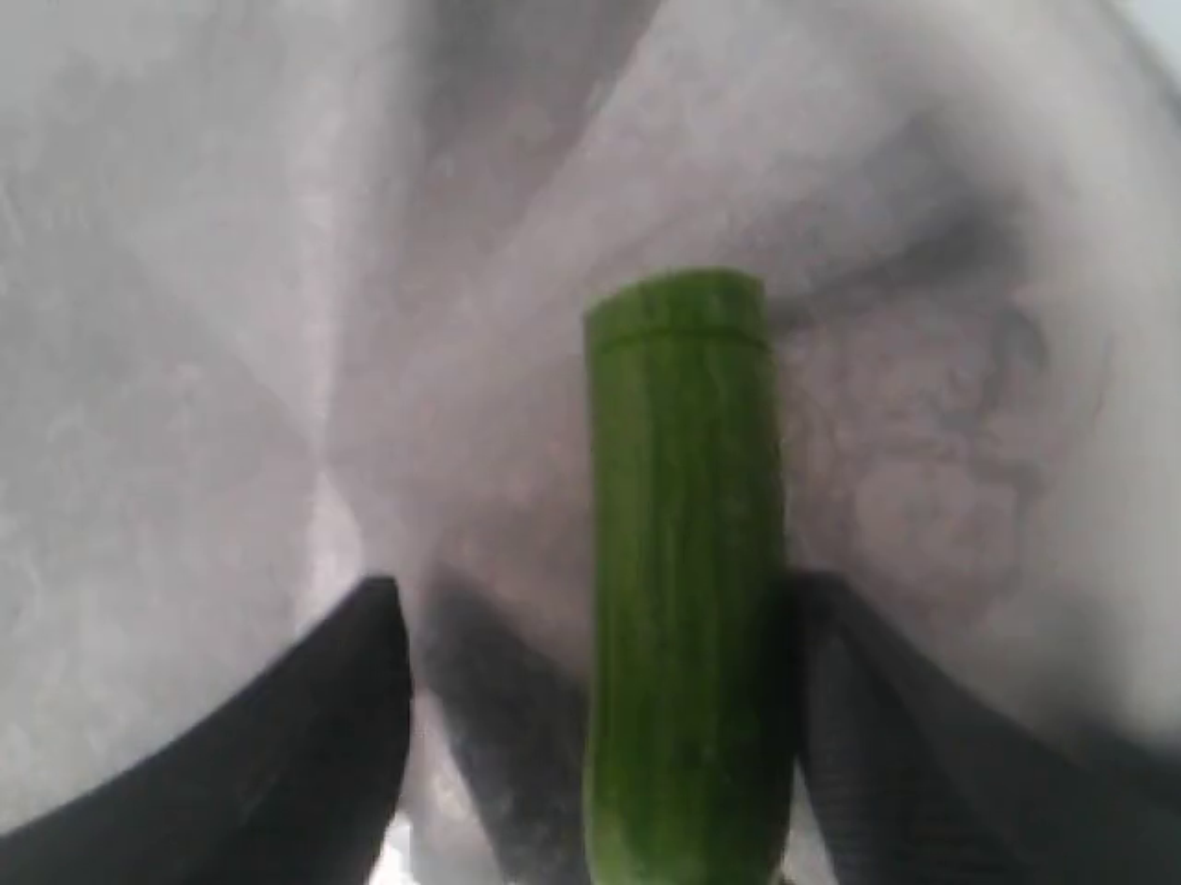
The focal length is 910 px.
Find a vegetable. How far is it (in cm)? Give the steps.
Pixel: (683, 590)
Edge pixels: (596, 577), (781, 577)
Span in pixels = 781 - 596 = 185 px
Actual span ≈ 2.3 cm
Depth = focal length × actual span / span in pixels = 910 × 2.3 / 185 = 11.3 cm
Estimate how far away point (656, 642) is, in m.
0.11
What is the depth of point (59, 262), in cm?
14.6
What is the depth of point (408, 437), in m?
0.13
